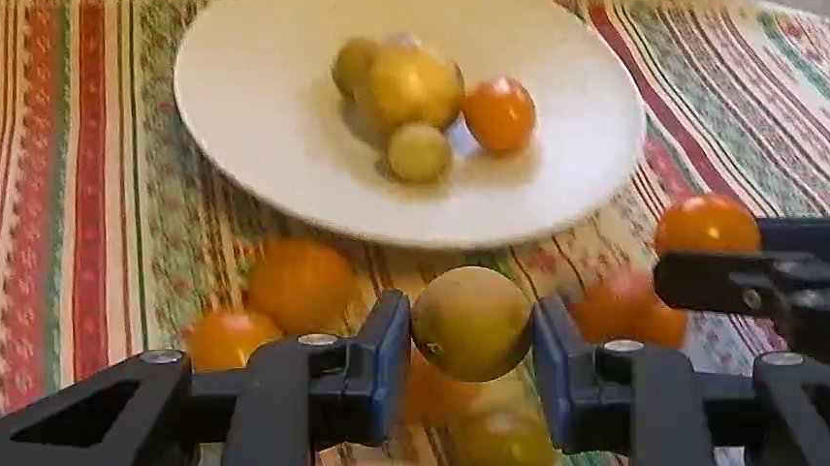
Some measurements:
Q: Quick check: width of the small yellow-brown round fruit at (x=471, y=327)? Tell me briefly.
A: I'd put it at 2.5 cm.
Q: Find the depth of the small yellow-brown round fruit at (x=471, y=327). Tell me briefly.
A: The camera is 14.4 cm from the small yellow-brown round fruit at (x=471, y=327).
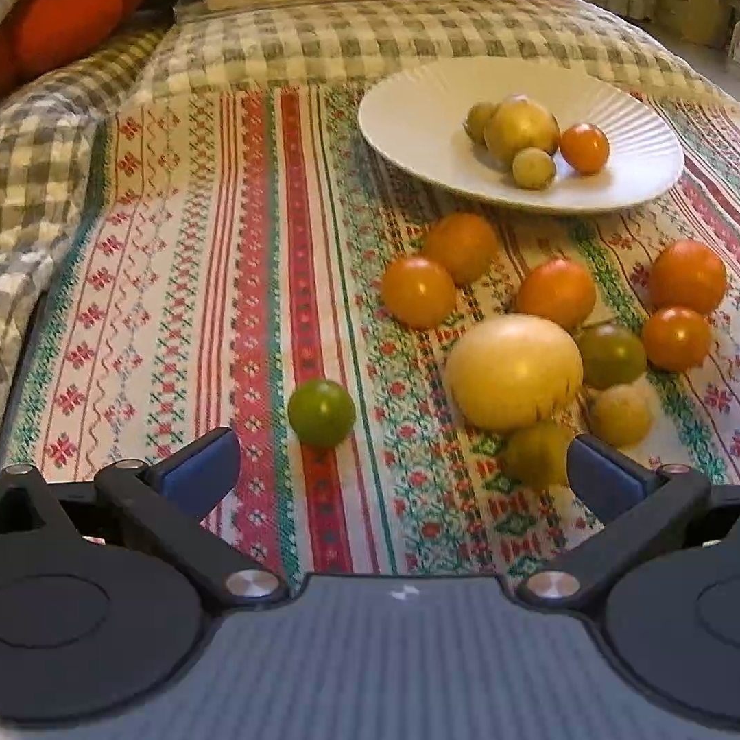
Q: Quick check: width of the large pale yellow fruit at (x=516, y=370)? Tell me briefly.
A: I'd put it at 5.2 cm.
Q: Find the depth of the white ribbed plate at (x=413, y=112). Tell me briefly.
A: The camera is 33.9 cm from the white ribbed plate at (x=413, y=112).
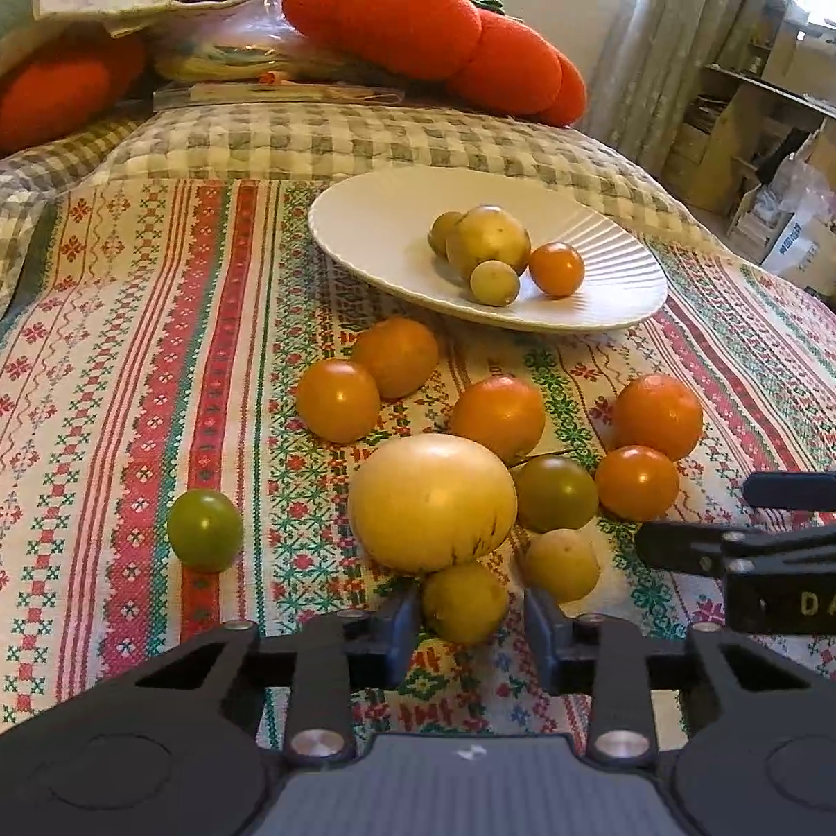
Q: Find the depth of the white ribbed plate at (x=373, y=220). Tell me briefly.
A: The camera is 29.1 cm from the white ribbed plate at (x=373, y=220).
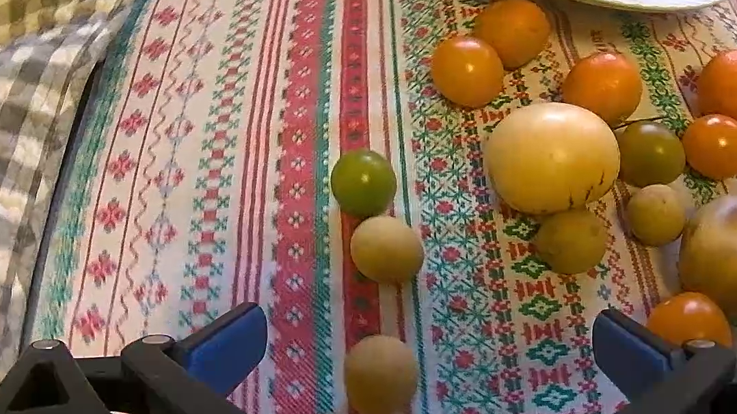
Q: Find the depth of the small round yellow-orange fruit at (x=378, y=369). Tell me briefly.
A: The camera is 16.4 cm from the small round yellow-orange fruit at (x=378, y=369).
